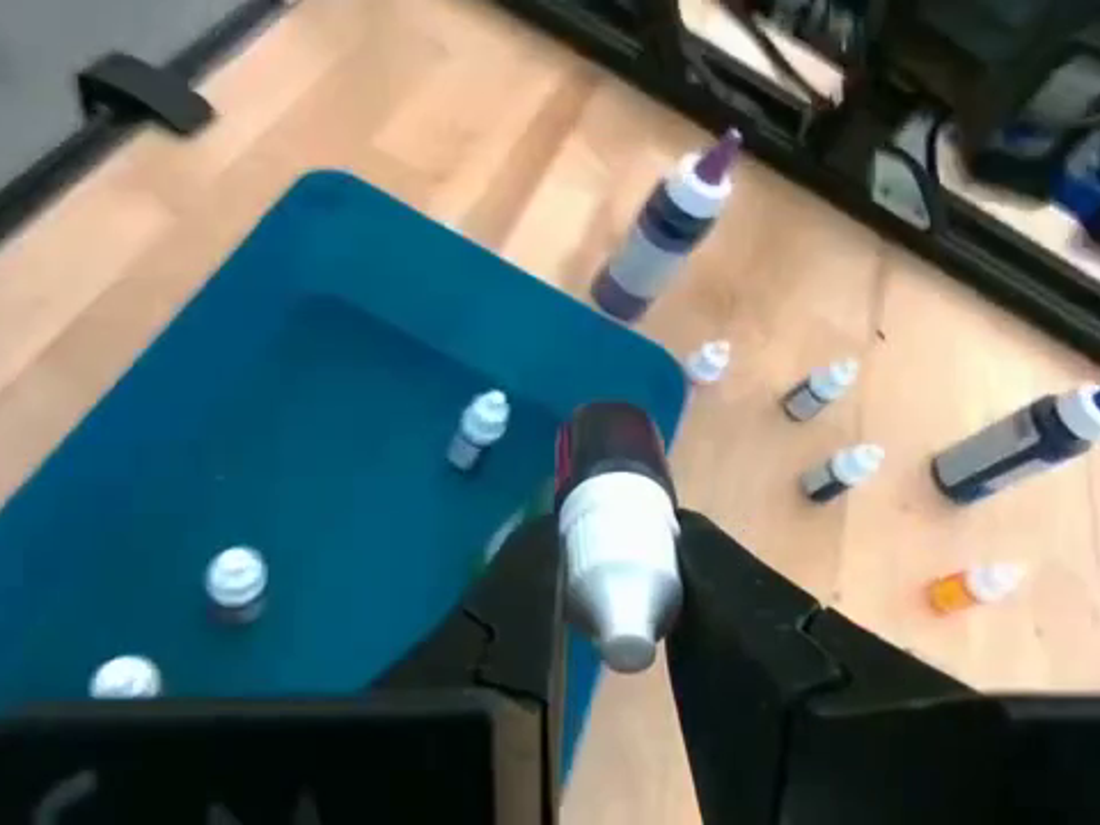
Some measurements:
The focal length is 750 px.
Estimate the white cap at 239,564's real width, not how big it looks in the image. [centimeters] 1.8 centimeters or so.
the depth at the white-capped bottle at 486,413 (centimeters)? It's roughly 30.3 centimeters from the lens.
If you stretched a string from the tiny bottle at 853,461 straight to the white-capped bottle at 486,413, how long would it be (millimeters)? It's about 195 millimeters.
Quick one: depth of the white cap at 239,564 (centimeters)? Close to 24.0 centimeters.
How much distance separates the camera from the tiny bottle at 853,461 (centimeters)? Approximately 37.6 centimeters.
